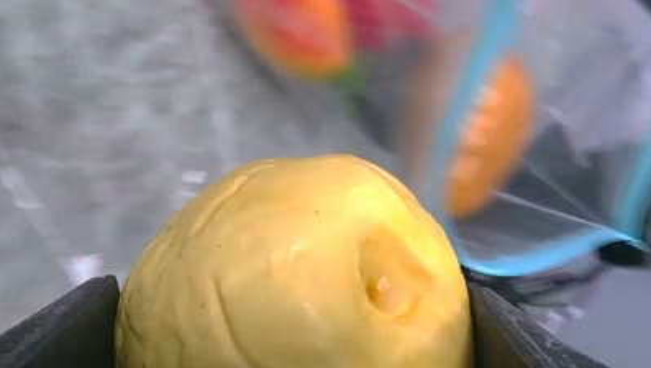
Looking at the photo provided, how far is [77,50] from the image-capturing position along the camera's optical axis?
356mm

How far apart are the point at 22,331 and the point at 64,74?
0.869 feet

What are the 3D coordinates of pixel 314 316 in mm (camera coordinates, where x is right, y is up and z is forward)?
(-2, -21, 113)

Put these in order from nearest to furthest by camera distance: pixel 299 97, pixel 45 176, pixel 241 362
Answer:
pixel 241 362
pixel 45 176
pixel 299 97

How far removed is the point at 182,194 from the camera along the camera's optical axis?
1.267ft

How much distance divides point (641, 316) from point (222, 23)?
0.549 meters

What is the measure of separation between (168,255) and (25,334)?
28 mm

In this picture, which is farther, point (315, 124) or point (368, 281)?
point (315, 124)

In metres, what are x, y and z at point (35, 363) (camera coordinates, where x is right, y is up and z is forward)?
(-0.041, -0.025, 0.099)

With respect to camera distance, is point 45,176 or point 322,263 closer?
point 322,263

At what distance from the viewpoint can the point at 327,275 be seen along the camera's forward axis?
116 mm

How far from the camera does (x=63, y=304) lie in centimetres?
12.4

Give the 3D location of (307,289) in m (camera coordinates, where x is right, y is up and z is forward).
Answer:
(-0.003, -0.017, 0.114)

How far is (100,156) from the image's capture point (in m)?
0.357

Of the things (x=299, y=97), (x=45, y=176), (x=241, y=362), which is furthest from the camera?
(x=299, y=97)

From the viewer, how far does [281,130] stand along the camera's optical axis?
437mm

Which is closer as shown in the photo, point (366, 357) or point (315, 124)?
point (366, 357)

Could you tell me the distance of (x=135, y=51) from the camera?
377 millimetres

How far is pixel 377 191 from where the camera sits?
130 mm

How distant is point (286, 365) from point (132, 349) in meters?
0.030

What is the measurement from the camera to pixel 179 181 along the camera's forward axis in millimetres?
386

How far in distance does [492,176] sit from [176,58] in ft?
0.622

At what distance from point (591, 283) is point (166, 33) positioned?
0.469 metres
